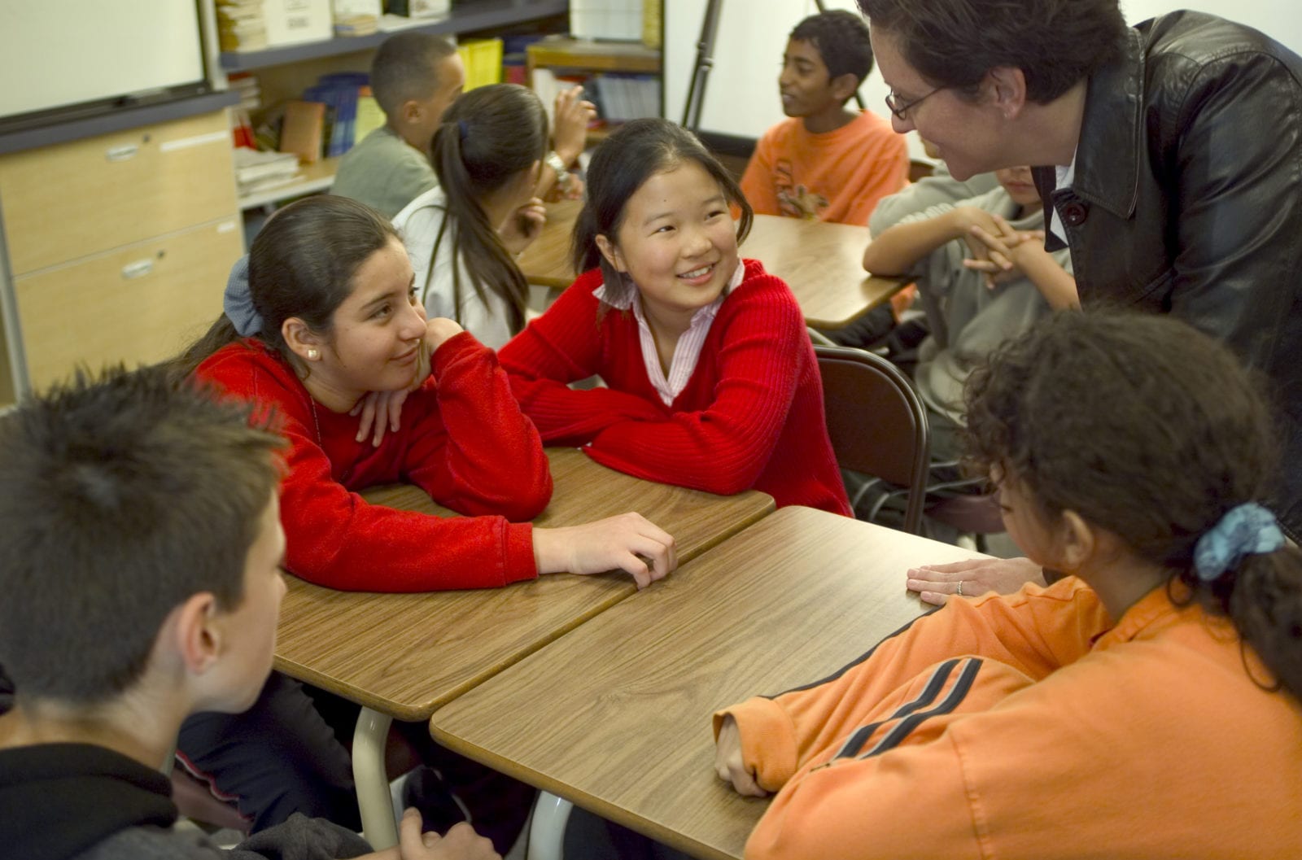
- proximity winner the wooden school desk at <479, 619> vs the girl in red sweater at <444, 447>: the wooden school desk
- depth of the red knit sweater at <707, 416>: 2.3 metres
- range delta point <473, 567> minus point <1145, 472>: 0.4 metres
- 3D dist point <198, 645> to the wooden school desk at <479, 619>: 0.5 metres
